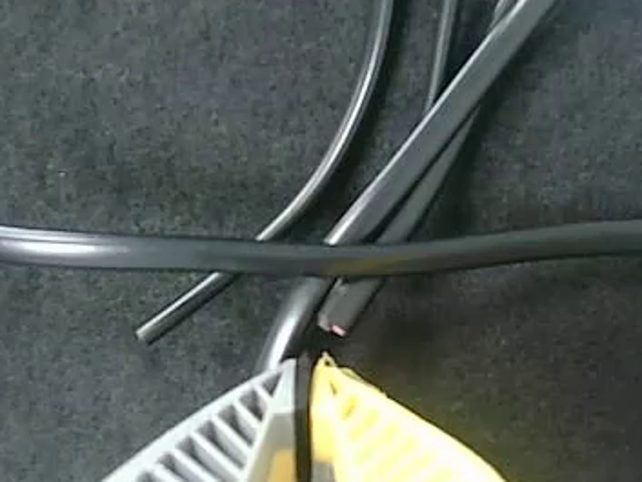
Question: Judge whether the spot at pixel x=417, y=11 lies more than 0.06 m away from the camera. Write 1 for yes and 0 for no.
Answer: 1

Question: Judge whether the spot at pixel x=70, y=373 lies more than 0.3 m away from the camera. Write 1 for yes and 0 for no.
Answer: 0

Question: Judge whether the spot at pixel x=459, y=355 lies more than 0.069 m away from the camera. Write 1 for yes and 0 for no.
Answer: 1

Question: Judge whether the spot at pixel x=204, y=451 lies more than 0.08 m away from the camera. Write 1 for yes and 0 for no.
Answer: 1

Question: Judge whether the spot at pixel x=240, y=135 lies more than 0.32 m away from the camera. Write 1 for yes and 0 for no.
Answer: 0

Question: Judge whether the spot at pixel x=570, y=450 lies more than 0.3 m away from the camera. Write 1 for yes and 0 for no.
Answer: 0

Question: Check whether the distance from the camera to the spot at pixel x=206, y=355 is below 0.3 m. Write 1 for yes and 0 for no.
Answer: 1

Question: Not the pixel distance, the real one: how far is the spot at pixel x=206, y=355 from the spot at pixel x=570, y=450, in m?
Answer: Looks like 0.062 m.

